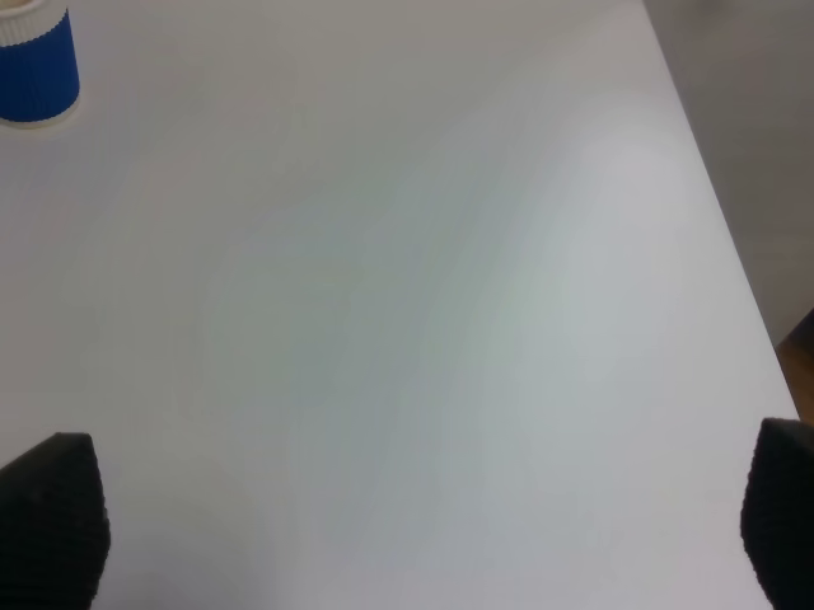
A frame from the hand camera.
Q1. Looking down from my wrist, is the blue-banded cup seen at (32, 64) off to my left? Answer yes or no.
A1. yes

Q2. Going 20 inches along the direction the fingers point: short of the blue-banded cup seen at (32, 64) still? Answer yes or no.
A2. no

